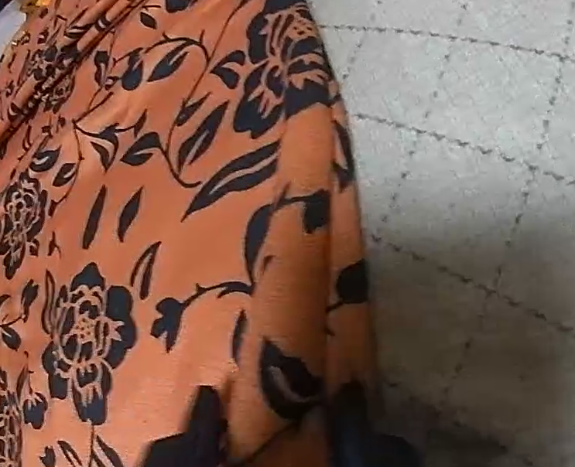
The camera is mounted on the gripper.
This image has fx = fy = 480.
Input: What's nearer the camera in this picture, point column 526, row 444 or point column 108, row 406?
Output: point column 526, row 444
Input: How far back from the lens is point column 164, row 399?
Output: 0.141 meters
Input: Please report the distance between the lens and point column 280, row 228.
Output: 0.125 meters
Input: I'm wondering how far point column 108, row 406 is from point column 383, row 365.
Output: 0.104 meters
